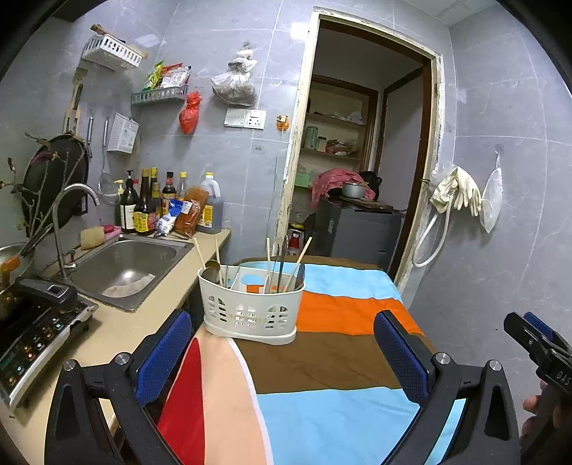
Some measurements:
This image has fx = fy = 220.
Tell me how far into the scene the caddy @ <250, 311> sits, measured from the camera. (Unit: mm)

That's 358mm.

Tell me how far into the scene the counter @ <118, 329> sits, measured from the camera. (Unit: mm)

That's 323mm.

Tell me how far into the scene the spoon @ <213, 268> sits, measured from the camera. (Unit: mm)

That's 381mm.

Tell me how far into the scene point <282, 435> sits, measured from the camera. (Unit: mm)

That's 214mm.

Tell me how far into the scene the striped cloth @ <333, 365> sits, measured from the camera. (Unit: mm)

That's 354mm.

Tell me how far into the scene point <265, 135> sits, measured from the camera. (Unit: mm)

That's 840mm.

